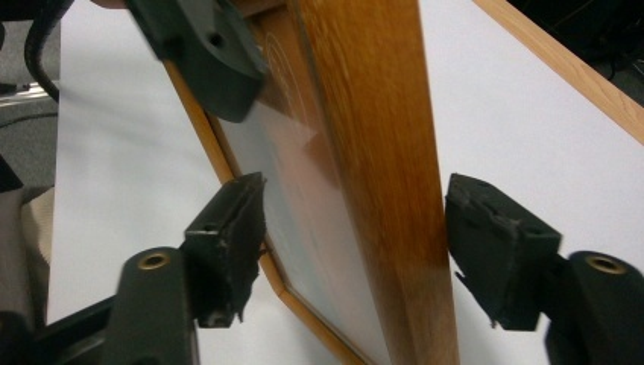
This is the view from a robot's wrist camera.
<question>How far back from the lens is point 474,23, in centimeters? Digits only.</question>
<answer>42.3</answer>
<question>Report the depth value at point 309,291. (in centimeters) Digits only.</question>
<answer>17.7</answer>
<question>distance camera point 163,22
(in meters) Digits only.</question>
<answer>0.064</answer>
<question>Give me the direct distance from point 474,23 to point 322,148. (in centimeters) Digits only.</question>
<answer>44.6</answer>
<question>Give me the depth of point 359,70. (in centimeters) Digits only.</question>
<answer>6.0</answer>
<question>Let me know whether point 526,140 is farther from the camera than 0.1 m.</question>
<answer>Yes.</answer>
